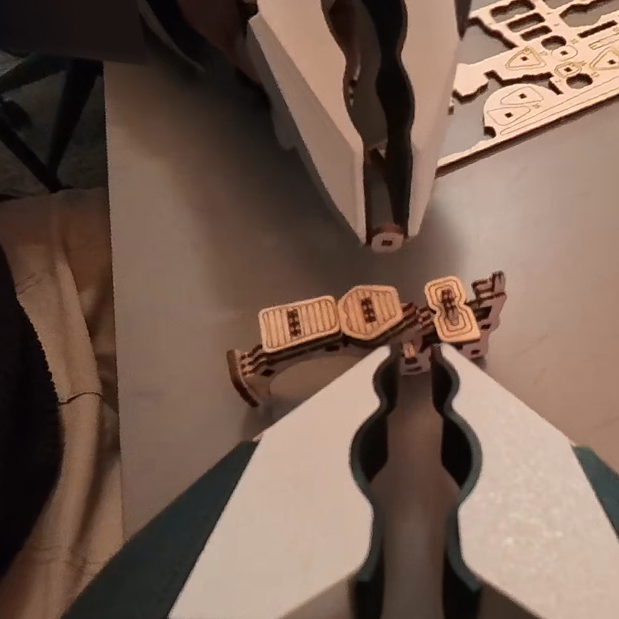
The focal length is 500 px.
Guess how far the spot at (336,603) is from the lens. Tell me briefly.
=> About 63 mm.
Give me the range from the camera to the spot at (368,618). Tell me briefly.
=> I'd say 69 mm.
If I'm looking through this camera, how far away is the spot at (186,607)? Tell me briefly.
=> Looks like 65 mm.
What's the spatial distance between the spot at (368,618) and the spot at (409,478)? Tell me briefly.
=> I'd say 92 mm.
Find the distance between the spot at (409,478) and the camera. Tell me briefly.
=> Depth: 157 mm.
